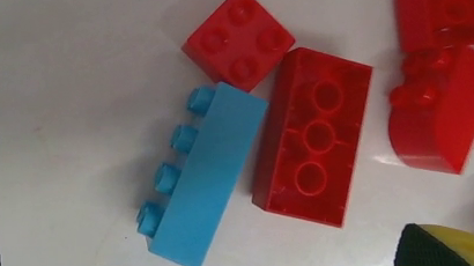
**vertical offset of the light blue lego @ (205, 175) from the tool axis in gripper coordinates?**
27 mm down

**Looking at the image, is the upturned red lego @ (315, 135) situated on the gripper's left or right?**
right

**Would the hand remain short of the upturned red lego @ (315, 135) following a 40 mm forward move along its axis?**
yes

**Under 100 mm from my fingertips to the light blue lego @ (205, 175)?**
yes

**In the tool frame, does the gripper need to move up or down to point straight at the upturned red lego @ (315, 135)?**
down

